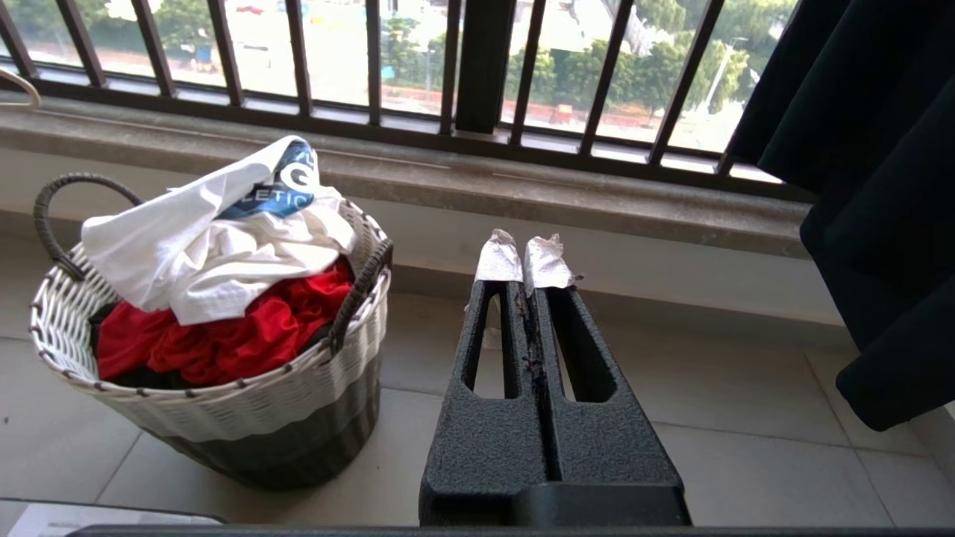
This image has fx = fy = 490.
**Question:** Pushing it away from the image centre, which direction does the white garment seen at (190, 262) go: left or right?
Options: left | right
**Answer:** left

**Question:** If the photo were mistakenly rotated 180 degrees and then flipped left-to-right, which side of centre would the laundry basket seen at (273, 427) be on, right or left?
Options: right | left
**Answer:** left

